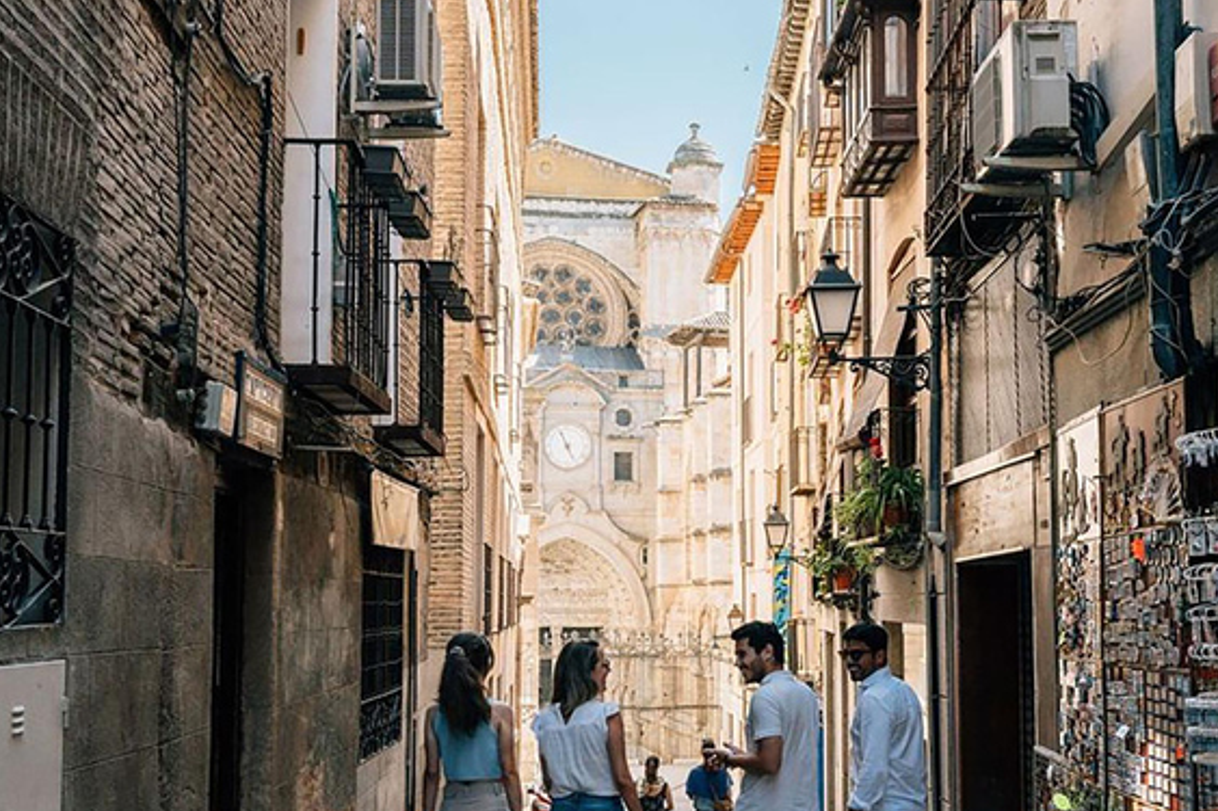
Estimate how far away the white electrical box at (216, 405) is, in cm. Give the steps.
Endpoints: (216, 380), (216, 436)
True span ≈ 21.3 cm
Span in the image = 436 − 380 = 56 px
Focal length ≈ 1950 px
Distance from the camera = focal length × true span / span in the image = 1950 × 21.3 / 56 = 741.7 cm
